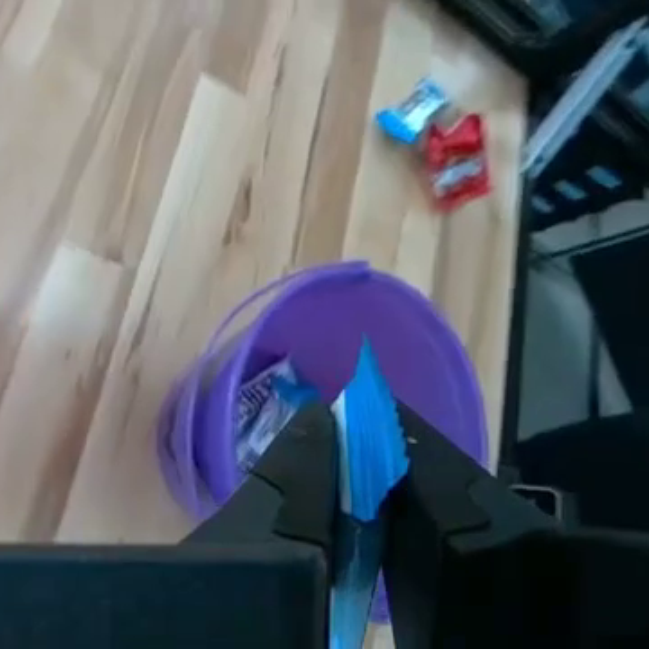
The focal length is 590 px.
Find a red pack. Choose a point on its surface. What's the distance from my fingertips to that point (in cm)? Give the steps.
Where the fingertips would meet: pixel (350, 432), depth ≈ 11.0 cm
Red pack: pixel (455, 145), depth ≈ 47.1 cm
Ahead = object depth - fingertip depth = 47.1 - 11.0 = 36.1 cm
Right of the fingertips ≈ 11.8 cm
Down from the fingertips ≈ -16.8 cm
Straight-line distance = sqrt(ahead^2 + right^2 + down^2) = sqrt(36.1^2 + 11.8^2 + (-16.8)^2) = 41.5 cm
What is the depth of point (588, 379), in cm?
198.0
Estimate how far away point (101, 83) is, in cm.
33.4
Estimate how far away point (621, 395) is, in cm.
206.3
